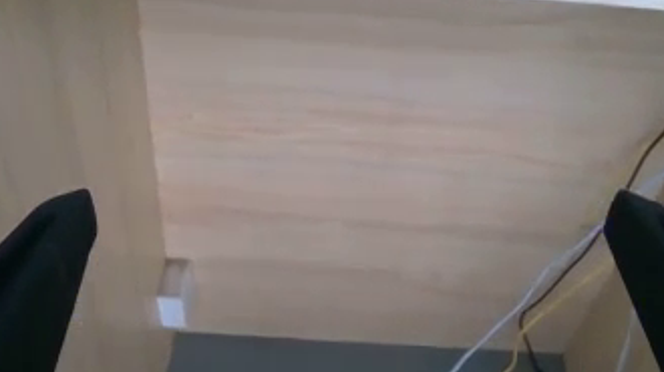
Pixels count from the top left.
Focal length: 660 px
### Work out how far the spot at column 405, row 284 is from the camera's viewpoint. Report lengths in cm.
It's 109 cm away.

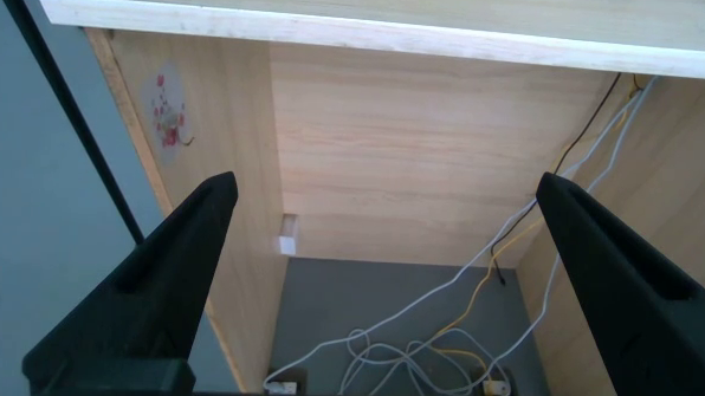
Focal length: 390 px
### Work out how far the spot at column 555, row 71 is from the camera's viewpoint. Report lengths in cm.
It's 75 cm away.

